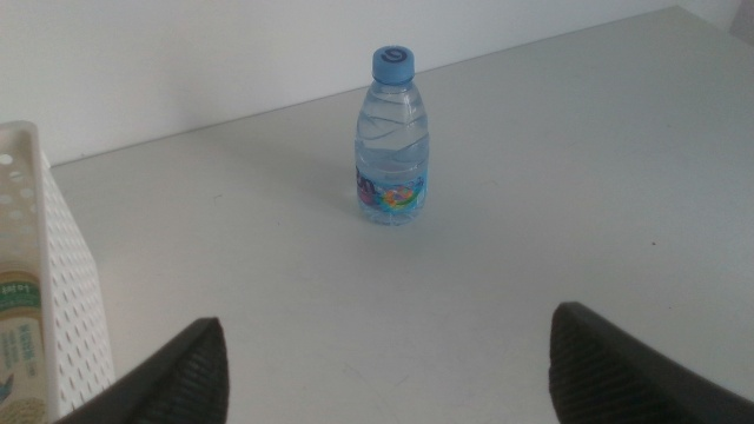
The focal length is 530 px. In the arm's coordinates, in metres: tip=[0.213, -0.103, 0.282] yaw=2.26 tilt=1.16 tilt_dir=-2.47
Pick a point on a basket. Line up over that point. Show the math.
Basket: at (71, 271)
Where the gripper would land: below the image
Offset right in the image ≈ -0.202 m
Offset up in the image ≈ 0.167 m
Image right, in the arm's axes = (cos(yaw), sin(yaw)) = (cos(2.26), sin(2.26)) = (-0.636, 0.772)
Image up, in the arm's axes = (-sin(yaw), cos(yaw)) = (-0.772, -0.636)
Move = offset right · image right + offset up · image up = -0.202 · (-0.636, 0.772) + 0.167 · (-0.772, -0.636) = (0.000, -0.262) m
Target = tip + move = (0.213, -0.103) + (0.000, -0.262) = (0.213, -0.365) m
Distance to move = √(0.000² + (-0.262)²) = 0.262 m
Lined up before moving (within 0.02 m)? 0.262 ≥ 0.02, so no
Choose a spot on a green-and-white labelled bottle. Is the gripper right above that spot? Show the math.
Green-and-white labelled bottle: at (14, 342)
Where the gripper would land: below the image
Offset right in the image ≈ -0.236 m
Offset up in the image ≈ 0.131 m
Image right, in the arm's axes = (cos(yaw), sin(yaw)) = (cos(2.26), sin(2.26)) = (-0.636, 0.772)
Image up, in the arm's axes = (-sin(yaw), cos(yaw)) = (-0.772, -0.636)
Move = offset right · image right + offset up · image up = -0.236 · (-0.636, 0.772) + 0.131 · (-0.772, -0.636) = (0.049, -0.266) m
Target = tip + move = (0.213, -0.103) + (0.049, -0.266) = (0.262, -0.369) m
Distance to move = √(0.049² + (-0.266)²) = 0.270 m
Lined up (within 0.02 m)? 0.270 ≥ 0.02, so no
